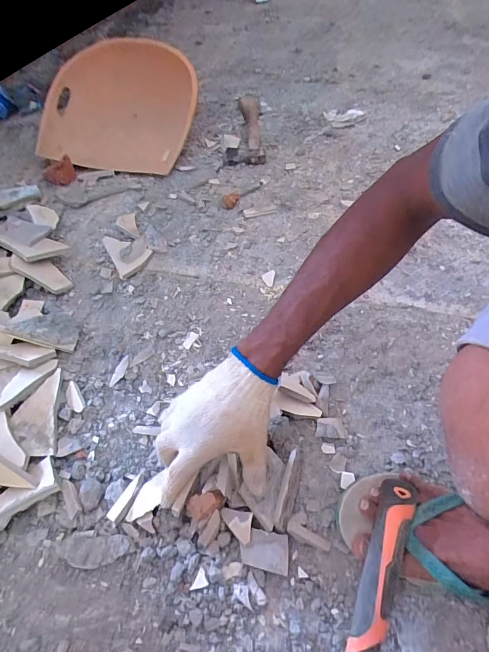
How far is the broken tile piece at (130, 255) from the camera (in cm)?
72.6
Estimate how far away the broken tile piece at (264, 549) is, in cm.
43.6
